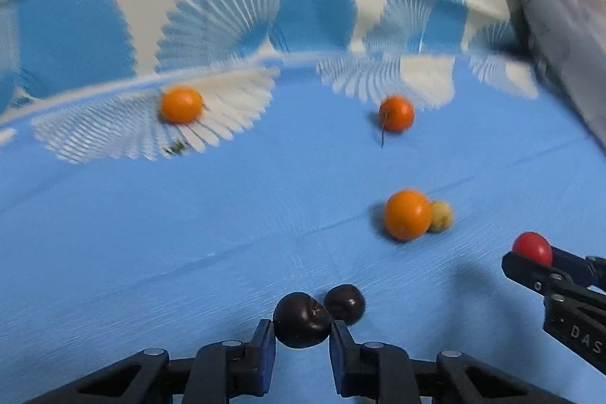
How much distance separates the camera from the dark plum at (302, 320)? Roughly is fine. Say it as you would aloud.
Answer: Six inches
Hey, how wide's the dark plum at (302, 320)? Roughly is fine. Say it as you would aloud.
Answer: One inch
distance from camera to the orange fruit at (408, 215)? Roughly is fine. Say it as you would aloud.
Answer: Ten inches
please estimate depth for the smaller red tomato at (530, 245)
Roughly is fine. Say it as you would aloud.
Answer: Eight inches
